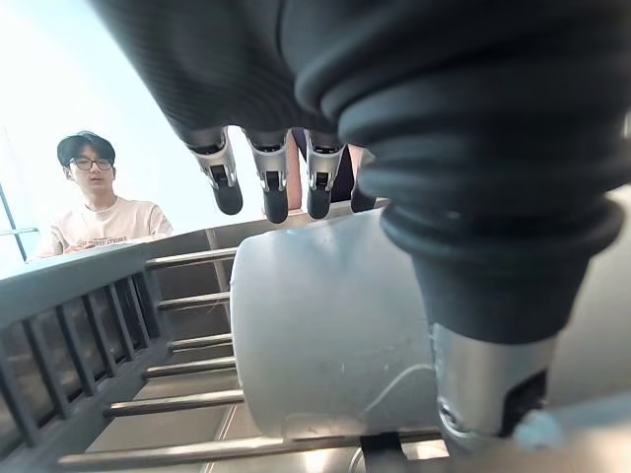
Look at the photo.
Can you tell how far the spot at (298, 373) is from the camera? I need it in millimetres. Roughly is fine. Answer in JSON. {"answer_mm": 79}
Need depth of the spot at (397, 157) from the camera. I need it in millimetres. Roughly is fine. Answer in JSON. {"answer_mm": 54}
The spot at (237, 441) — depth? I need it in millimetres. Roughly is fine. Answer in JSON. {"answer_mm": 97}
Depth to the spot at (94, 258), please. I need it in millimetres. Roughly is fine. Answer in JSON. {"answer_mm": 121}
